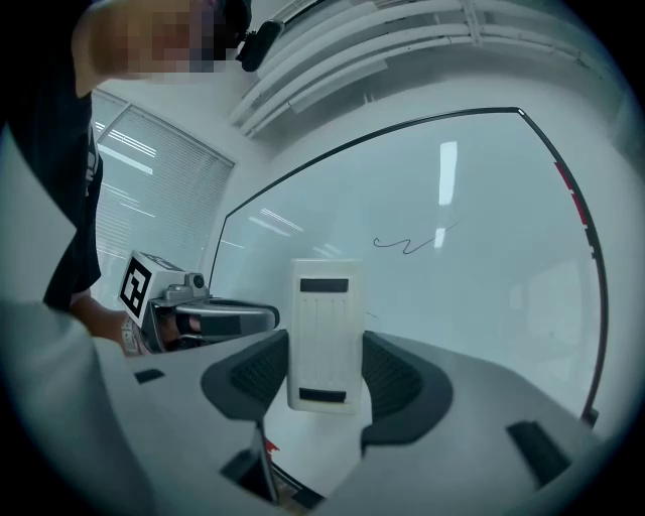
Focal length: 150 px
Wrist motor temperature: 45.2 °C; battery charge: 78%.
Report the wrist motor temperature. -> The wrist motor temperature is 45.2 °C.
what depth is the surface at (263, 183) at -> ~1326 mm
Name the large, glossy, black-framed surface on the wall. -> A whiteboard.
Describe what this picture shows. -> A gripper holds a pale rectangular whiteboard eraser in front of a whiteboard with a dark squiggle on it, while a person stands at the left beside another device bearing a black-and-white marker.
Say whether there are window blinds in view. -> Yes, there are window blinds on the left.
